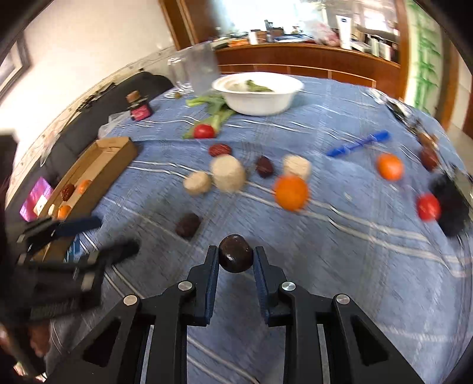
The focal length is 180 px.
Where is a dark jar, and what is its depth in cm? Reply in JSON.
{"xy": [140, 110], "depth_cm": 40.0}
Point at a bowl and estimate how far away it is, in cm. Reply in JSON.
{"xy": [244, 102], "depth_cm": 24.8}
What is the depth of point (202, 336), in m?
0.111
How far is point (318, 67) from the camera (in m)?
0.550
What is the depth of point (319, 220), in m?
0.148
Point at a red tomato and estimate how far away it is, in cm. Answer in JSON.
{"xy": [204, 131], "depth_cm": 24.6}
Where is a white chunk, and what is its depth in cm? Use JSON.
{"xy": [229, 174], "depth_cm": 16.9}
